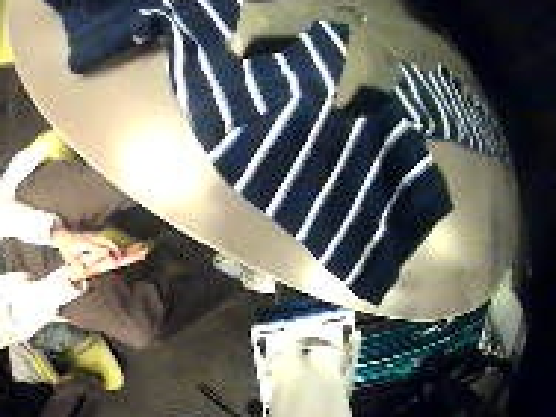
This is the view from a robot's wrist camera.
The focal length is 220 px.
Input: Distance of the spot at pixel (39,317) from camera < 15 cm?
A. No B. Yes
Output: A
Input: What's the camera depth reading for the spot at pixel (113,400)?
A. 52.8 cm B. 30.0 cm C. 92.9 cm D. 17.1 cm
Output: C
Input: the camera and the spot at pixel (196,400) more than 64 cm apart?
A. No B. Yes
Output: B
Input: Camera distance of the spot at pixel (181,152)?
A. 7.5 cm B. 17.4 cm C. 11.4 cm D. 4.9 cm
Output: B
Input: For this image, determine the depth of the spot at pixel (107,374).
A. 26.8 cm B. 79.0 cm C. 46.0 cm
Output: B
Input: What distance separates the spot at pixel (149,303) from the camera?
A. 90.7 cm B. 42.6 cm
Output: B
